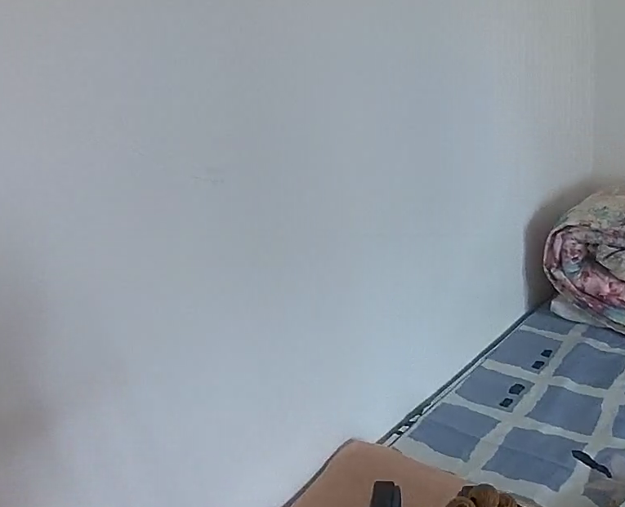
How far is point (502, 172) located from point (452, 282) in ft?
0.840

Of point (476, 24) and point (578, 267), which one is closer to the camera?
point (476, 24)

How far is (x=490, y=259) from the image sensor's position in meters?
0.951

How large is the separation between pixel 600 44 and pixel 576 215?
67.4 centimetres

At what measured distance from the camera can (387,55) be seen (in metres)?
0.641

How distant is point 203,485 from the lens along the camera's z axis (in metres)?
0.527

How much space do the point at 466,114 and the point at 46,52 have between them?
65.4 cm

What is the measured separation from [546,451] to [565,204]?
78.9 centimetres

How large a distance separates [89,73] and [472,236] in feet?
2.306

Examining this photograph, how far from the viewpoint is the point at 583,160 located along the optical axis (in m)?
1.292

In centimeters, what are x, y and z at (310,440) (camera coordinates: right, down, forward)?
(-0.8, 25.1, 65.1)

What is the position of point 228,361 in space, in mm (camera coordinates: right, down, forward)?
(-94, 114, 540)

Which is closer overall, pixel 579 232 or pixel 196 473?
pixel 196 473

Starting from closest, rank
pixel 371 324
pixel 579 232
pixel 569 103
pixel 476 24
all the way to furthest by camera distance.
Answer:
1. pixel 371 324
2. pixel 476 24
3. pixel 579 232
4. pixel 569 103

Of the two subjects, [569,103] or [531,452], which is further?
[569,103]

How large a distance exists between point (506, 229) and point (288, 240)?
58.3 centimetres

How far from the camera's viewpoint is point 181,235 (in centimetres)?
47.8

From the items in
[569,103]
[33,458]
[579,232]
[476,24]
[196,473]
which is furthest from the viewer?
[569,103]

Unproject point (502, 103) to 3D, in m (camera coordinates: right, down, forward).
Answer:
(0.342, -0.300, 0.883)

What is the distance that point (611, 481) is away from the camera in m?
0.558

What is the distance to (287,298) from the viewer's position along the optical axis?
59.0cm

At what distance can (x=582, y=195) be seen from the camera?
1331 millimetres

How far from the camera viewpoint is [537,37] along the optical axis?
0.949 m
